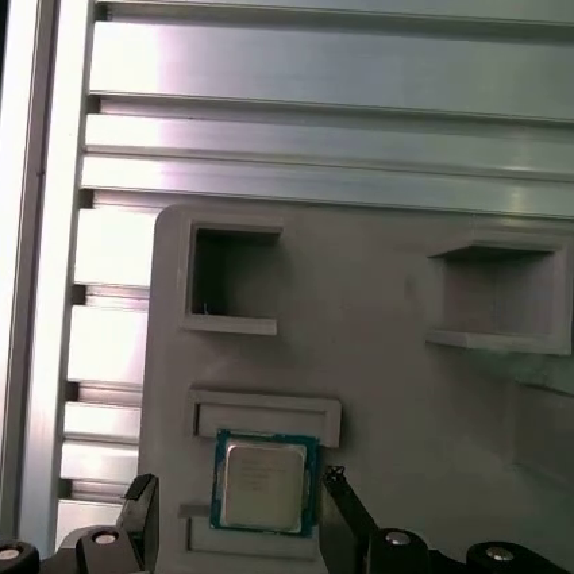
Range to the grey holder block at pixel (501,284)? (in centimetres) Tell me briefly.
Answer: It's roughly 20.0 centimetres from the lens.
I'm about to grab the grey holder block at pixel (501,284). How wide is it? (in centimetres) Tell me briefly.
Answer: Something like 5.0 centimetres.
